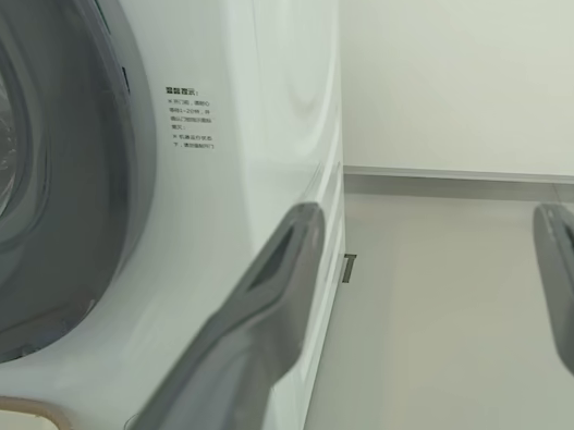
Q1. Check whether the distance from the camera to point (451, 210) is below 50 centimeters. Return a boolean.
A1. False

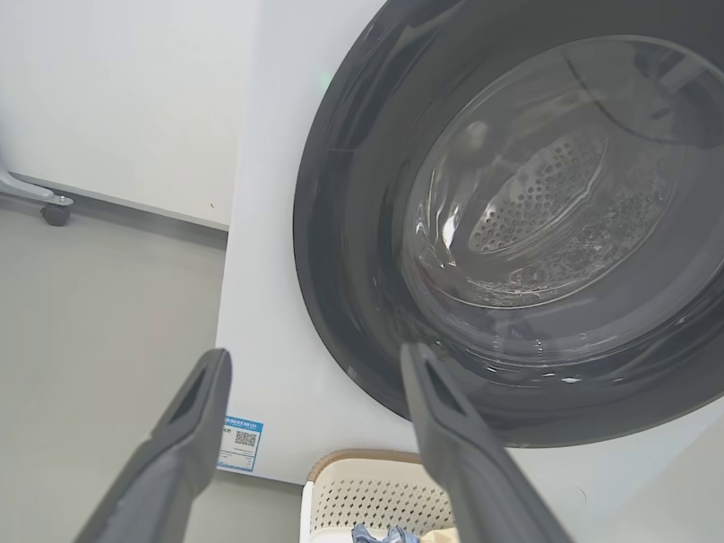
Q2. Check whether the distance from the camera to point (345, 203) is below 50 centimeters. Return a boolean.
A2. True

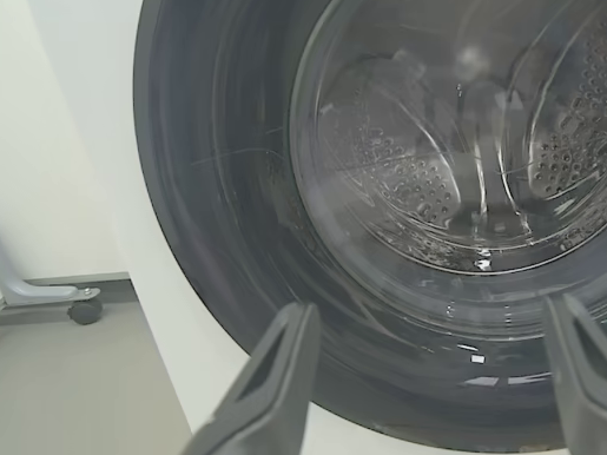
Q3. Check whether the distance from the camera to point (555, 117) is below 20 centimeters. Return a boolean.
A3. False

